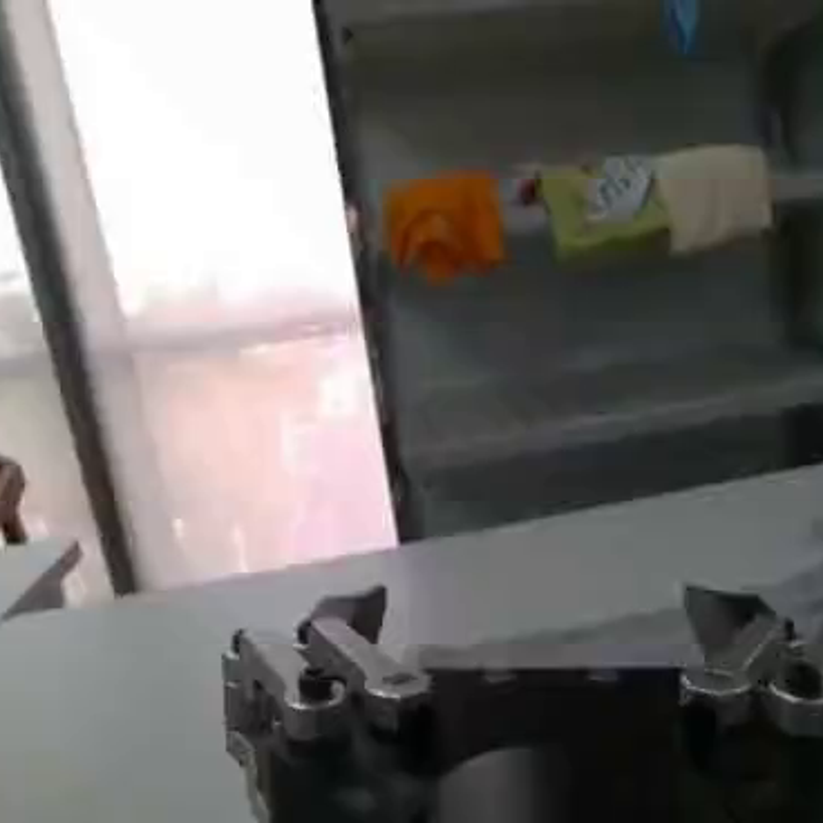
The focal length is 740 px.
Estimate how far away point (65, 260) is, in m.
1.658
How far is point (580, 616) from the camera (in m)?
0.526
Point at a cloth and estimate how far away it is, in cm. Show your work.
Pixel: (710, 177)
Edge pixels: (705, 147), (727, 240)
Apparent size = sqrt((727 - 705)^2 + (240 - 147)^2) = 96 px
Physical size ≈ 15.8 cm
Depth = focal length * physical size / apparent size = 740 * 15.8 / 96 = 121.8 cm
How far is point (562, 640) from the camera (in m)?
0.496
